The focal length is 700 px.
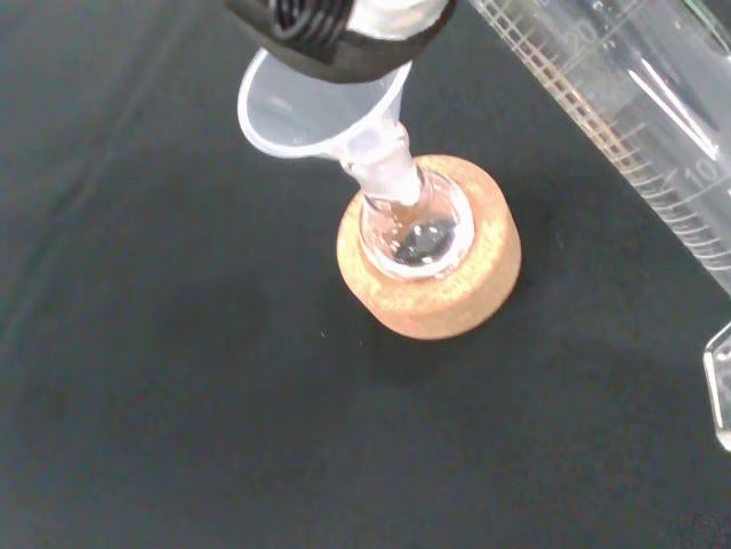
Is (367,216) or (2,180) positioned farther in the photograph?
(2,180)

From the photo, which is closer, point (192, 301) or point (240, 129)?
point (192, 301)

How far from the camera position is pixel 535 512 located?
0.883 feet

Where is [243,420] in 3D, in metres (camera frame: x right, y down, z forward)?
(-0.060, 0.069, 0.334)

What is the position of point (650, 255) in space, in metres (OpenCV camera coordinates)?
(0.119, -0.008, 0.297)

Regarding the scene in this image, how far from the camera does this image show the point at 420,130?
14.67 inches

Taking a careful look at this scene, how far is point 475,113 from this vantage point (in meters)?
0.364

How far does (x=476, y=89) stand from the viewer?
1.218ft

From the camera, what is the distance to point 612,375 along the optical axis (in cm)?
28.1

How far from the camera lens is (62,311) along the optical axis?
16.19 inches

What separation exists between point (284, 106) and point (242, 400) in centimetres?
15.7

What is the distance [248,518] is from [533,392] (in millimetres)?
137

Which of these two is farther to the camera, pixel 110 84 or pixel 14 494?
pixel 110 84

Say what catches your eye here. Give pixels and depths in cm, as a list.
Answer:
- flask [416, 229]: 28.9 cm

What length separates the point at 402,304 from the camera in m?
0.294

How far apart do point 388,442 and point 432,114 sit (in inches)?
6.93

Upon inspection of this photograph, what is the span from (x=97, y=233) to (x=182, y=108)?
9.7 centimetres

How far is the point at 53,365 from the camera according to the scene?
0.395 m
